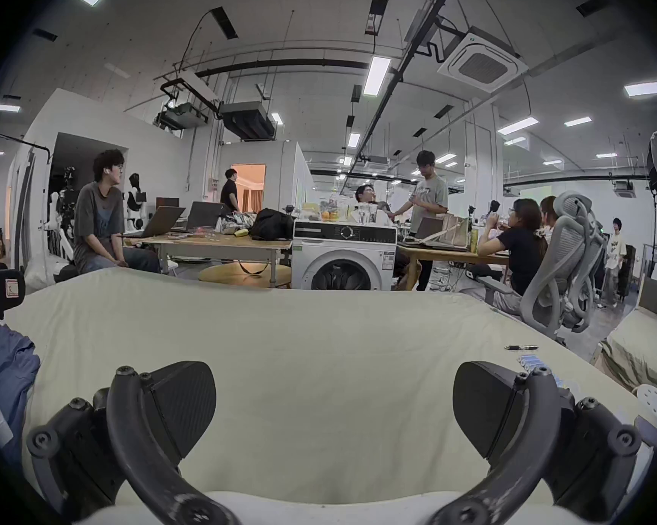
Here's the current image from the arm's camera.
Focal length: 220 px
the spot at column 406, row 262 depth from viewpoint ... 1.3 metres
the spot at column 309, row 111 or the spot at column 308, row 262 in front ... the spot at column 308, row 262
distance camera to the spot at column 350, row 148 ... 7.4 metres
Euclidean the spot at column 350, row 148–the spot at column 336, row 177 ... 1.3 metres
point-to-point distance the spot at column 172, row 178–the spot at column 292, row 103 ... 4.5 metres
